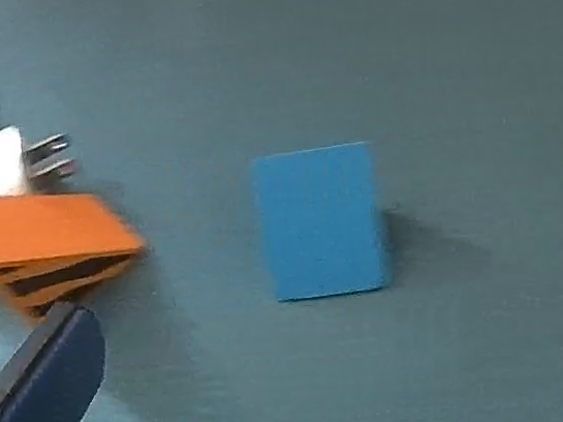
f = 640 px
- If a robot asked for the leftmost of the blue wedge block located at (325, 224) and the orange black-striped wedge picked the blue wedge block located at (325, 224), did it make a mistake?
1: yes 2: no
- 1: yes
- If you covered the right half of this photo with your hand, would most of the orange black-striped wedge still be visible?
1: yes 2: no
- 1: yes
